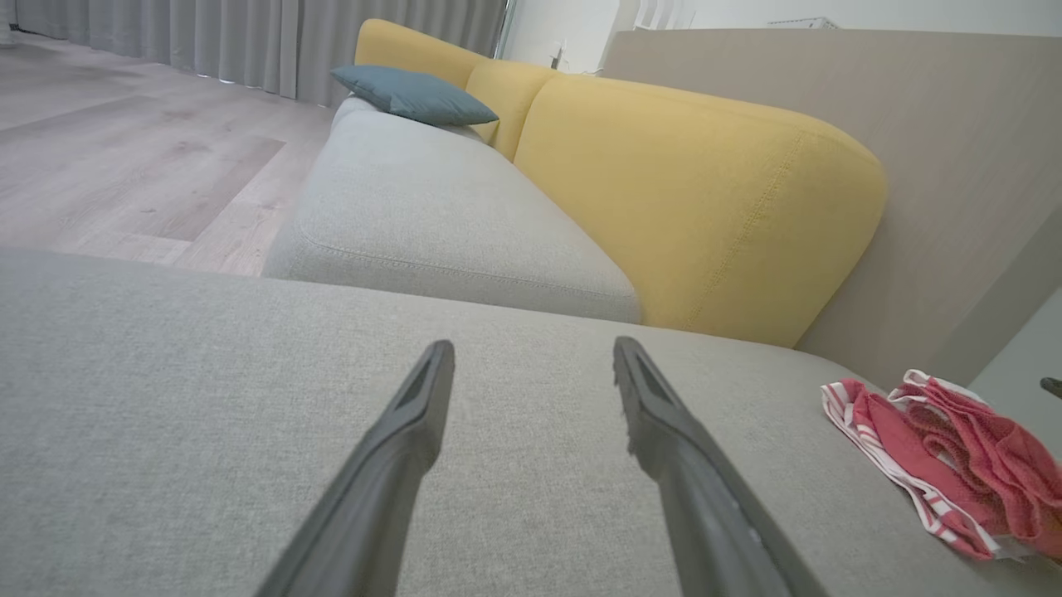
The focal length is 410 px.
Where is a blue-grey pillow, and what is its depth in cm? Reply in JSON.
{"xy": [411, 94], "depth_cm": 143.3}
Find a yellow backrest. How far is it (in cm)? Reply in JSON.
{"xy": [720, 189], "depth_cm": 63.0}
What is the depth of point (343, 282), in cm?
48.5
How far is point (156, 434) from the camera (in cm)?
17.9
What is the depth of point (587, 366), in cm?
34.0
